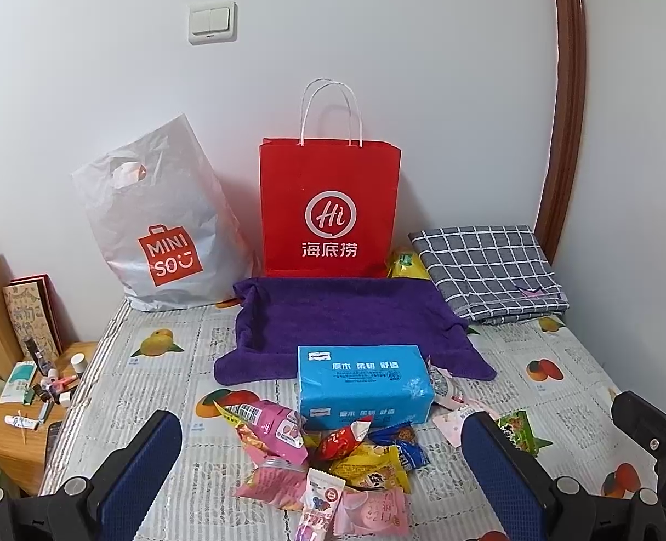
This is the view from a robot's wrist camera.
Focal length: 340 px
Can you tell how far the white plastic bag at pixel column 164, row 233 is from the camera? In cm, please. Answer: 47.7 centimetres.
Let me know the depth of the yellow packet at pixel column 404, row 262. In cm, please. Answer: 65.0 centimetres.
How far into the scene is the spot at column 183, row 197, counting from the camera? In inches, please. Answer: 17.8 inches.
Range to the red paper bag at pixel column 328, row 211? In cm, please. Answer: 55.0 centimetres.
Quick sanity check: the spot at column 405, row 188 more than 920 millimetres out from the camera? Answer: No.
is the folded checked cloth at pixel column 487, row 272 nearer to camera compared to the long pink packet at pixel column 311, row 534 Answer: No.
